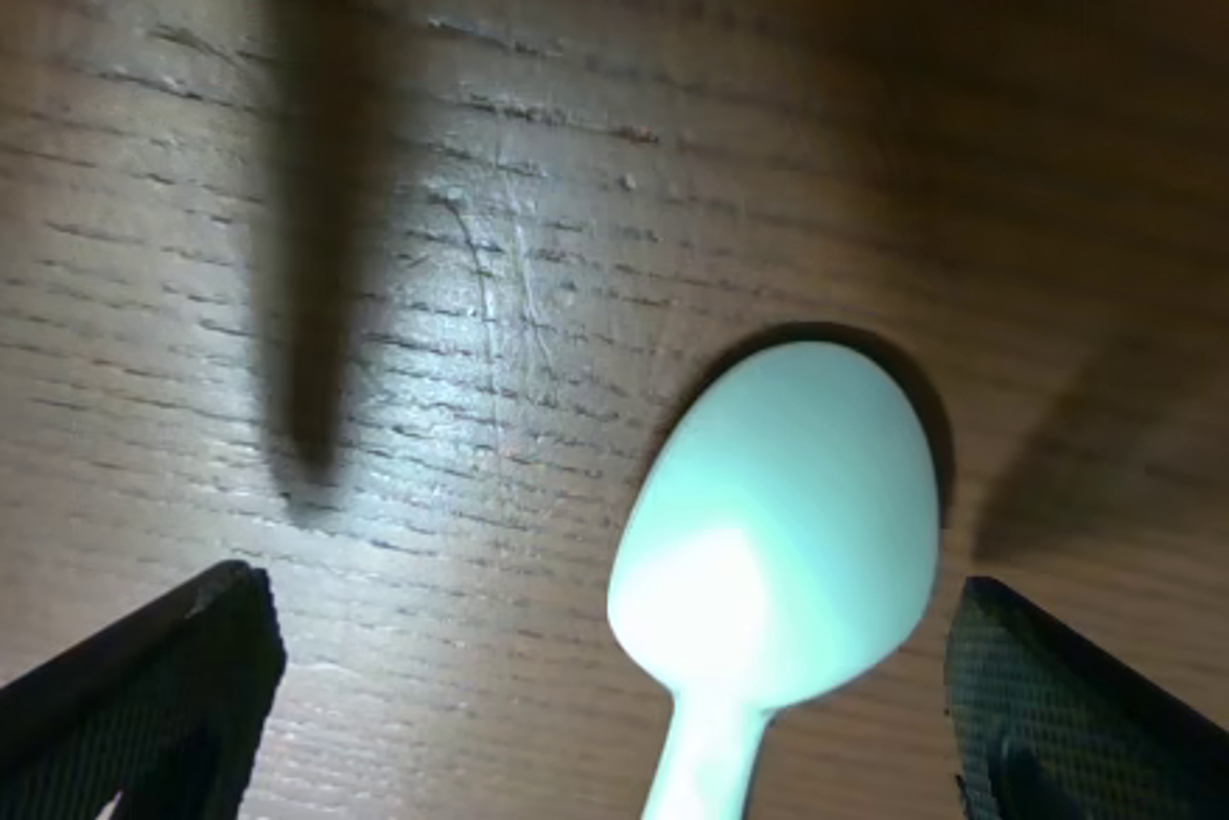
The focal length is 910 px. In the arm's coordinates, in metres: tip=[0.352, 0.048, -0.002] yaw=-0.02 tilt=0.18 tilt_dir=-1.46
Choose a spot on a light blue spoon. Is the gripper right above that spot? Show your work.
Light blue spoon: pixel (779, 544)
Going straight down, the gripper lands at: (596, 590)
Offset right in the image ≈ 0.018 m
Offset up in the image ≈ 0.013 m
Image right, in the arm's axes = (cos(yaw), sin(yaw)) = (cos(-0.02), sin(-0.02)) = (1.000, -0.020)
Image up, in the arm's axes = (-sin(yaw), cos(yaw)) = (0.020, 1.000)
Move = offset right × image right + offset up × image up = 0.018 × (1.000, -0.020) + 0.013 × (0.020, 1.000) = (0.018, 0.013) m
Target = tip + move = (0.352, 0.048) + (0.018, 0.013) = (0.370, 0.061) m
Distance to move = √(0.018² + 0.013²) = 0.022 m
Lined up (within 0.02 m)? 0.022 ≥ 0.02, so no
